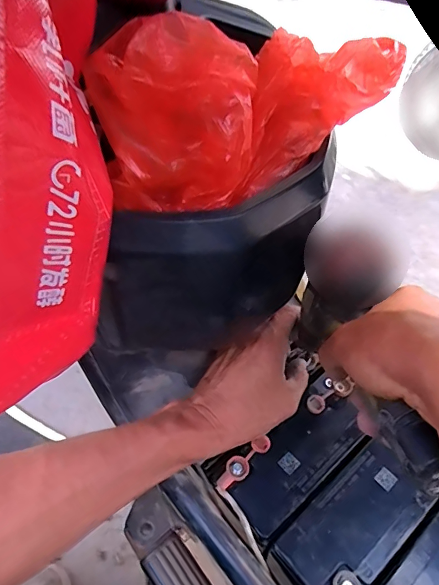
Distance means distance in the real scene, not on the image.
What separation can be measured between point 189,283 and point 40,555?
20.7 cm

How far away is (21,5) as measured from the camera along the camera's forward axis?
0.447 ft

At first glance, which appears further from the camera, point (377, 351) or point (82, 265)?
point (377, 351)

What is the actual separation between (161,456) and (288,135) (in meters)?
0.245

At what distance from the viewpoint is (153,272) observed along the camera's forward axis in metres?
0.258

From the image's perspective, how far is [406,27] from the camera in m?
1.791

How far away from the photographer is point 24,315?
0.181 meters

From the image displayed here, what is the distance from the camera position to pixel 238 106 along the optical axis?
226mm

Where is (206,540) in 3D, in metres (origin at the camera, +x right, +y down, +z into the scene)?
(-0.011, 0.202, 0.357)

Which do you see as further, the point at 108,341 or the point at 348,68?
the point at 108,341

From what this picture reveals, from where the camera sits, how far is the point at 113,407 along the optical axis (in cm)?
40.1

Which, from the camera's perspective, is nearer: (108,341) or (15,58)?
(15,58)

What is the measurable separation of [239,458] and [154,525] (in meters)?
0.093

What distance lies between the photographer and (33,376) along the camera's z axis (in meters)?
0.210

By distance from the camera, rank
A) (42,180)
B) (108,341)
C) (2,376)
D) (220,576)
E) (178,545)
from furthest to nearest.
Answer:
(220,576) → (178,545) → (108,341) → (2,376) → (42,180)

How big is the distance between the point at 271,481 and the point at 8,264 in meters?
0.324

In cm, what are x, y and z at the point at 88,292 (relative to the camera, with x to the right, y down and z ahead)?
(-6.3, 0.0, 21.1)

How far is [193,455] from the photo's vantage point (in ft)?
1.137

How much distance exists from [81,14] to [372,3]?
1.994 m

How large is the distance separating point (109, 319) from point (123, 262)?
7.4cm

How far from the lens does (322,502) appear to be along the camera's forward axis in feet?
1.273

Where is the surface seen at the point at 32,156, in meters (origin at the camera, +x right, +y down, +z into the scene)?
(-0.065, -0.047, 0.152)

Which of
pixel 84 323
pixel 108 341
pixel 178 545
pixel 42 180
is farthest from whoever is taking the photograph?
pixel 178 545
